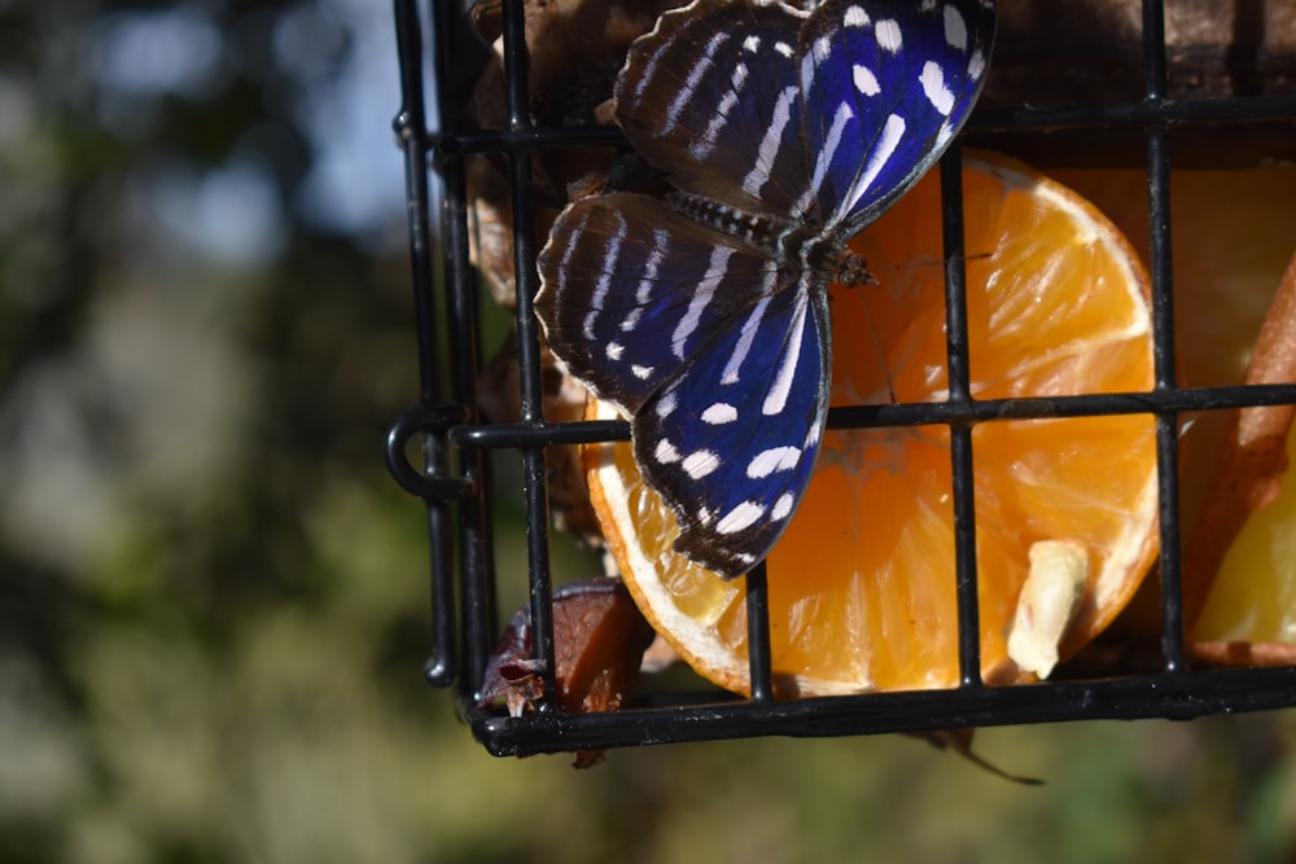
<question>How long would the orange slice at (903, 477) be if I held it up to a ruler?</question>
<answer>around 72 millimetres</answer>
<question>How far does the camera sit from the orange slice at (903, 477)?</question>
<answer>around 246 millimetres</answer>
